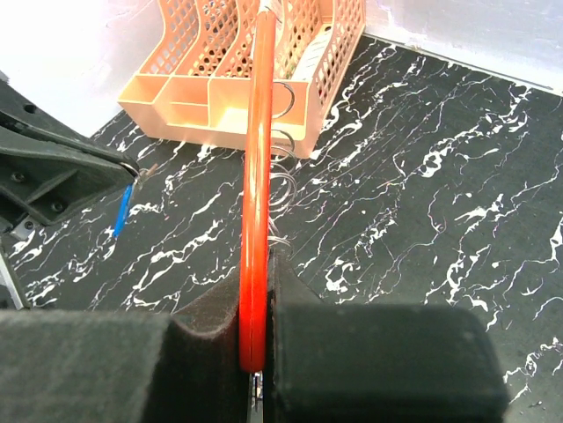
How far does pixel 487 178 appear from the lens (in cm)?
41.9

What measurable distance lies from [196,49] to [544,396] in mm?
660

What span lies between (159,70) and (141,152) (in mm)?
153

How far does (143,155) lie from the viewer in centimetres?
61.5

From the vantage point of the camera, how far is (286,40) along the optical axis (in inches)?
21.87

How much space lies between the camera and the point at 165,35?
0.621 metres

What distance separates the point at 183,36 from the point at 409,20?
40.8 cm

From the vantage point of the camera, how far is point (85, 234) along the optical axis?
55.5 centimetres

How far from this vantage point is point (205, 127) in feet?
1.782

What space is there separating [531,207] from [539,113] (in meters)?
0.146

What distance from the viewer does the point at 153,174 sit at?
1.912 ft

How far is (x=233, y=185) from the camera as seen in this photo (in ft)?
1.713

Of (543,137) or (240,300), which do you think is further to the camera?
(543,137)

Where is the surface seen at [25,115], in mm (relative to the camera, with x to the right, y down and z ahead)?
(-165, -64, 219)

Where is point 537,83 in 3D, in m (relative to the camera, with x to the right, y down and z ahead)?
(0.350, -0.180, 0.469)

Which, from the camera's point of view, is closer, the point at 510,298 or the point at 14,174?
the point at 14,174

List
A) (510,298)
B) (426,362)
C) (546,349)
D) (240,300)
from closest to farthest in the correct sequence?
(426,362) → (240,300) → (546,349) → (510,298)

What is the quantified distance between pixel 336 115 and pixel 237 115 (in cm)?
16.1

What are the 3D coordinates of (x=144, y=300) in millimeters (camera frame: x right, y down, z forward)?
(-185, 114, 463)

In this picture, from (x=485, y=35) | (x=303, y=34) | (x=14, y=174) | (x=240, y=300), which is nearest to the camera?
(x=240, y=300)

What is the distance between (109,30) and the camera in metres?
0.642

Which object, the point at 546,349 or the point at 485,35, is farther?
the point at 485,35

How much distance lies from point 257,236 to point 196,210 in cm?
45.3
